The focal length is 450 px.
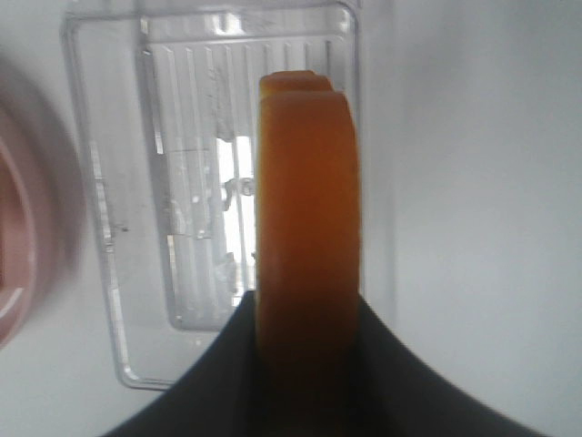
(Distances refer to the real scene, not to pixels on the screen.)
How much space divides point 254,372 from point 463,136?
0.619 feet

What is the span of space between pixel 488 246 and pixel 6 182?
0.924 feet

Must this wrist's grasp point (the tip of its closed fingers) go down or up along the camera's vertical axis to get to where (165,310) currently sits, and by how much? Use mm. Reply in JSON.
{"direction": "down", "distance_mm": 37}

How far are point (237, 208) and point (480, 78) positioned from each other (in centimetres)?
14.5

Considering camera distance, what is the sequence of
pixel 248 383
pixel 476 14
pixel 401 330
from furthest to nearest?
pixel 401 330, pixel 476 14, pixel 248 383

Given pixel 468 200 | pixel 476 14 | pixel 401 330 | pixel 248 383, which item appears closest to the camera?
pixel 248 383

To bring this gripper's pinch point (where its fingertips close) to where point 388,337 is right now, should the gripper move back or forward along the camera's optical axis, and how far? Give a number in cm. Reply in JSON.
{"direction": "back", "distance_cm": 3.1}

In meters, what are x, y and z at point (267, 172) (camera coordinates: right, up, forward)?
(-0.004, 0.006, 0.085)

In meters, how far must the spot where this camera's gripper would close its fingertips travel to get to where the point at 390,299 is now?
0.153

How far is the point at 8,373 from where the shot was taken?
32.0cm

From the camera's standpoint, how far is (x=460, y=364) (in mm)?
262

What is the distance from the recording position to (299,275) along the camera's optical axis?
0.083 meters

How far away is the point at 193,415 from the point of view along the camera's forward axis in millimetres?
66

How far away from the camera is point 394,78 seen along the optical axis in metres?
0.234

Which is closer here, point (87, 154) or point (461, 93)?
point (461, 93)

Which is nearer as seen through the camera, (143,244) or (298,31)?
(298,31)

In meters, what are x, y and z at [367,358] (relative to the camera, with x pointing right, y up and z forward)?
(0.014, -0.028, 0.082)

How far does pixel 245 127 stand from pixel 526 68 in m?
0.144

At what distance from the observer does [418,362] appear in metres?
0.081

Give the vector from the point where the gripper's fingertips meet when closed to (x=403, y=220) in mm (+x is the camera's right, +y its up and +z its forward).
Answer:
(61, 21, 129)

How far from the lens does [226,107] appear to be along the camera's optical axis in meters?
0.251

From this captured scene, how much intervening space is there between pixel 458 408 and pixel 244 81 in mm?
209

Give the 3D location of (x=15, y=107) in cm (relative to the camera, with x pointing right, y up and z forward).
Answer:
(-16.3, 5.5, 27.1)

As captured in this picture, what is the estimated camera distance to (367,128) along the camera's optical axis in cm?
24.2

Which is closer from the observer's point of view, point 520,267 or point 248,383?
point 248,383

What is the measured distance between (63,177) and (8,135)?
0.121ft

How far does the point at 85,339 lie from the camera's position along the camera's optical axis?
303 mm
